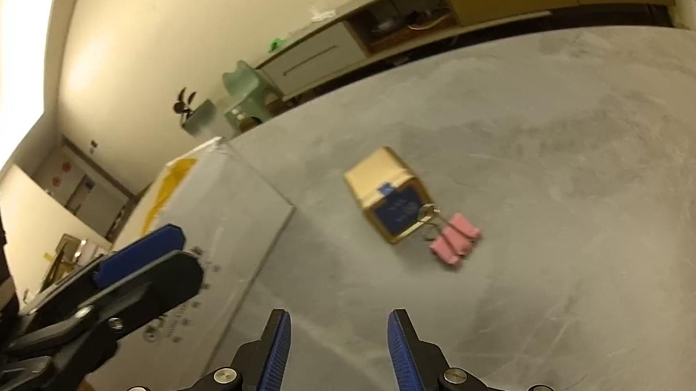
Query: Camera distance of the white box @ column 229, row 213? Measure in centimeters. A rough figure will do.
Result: 29 centimeters
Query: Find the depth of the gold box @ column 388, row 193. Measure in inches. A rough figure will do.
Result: 8 inches
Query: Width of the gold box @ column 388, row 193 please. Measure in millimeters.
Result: 44 millimeters
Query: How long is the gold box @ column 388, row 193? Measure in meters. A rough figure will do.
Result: 0.07 meters
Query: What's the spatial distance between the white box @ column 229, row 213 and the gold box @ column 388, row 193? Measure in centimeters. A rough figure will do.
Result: 17 centimeters
